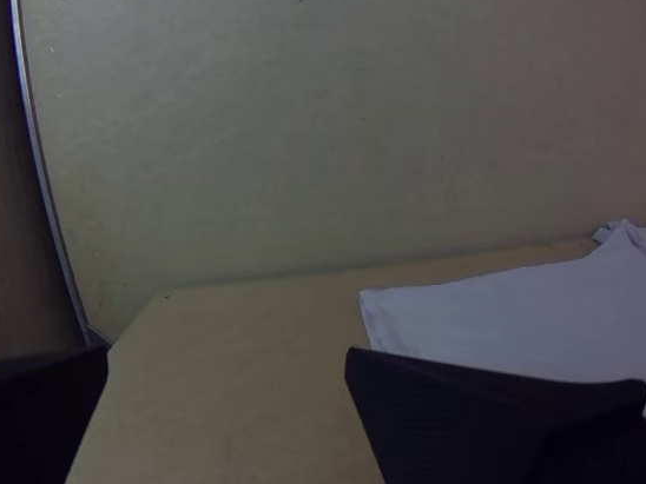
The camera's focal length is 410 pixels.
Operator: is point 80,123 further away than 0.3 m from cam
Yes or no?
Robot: yes
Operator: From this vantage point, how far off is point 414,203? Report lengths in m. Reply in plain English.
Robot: Measured from the camera, point 414,203 is 0.578 m away.
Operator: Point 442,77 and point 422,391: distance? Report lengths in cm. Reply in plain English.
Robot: The estimated distance from point 422,391 to point 442,77 is 54.8 cm.
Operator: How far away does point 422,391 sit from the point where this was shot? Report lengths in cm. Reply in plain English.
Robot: Point 422,391 lies at roughly 7.5 cm from the camera.
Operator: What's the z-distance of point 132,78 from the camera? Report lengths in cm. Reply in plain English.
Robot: From where the picture was taken, point 132,78 is about 50.5 cm away.
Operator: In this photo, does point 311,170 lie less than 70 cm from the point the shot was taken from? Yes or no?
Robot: yes
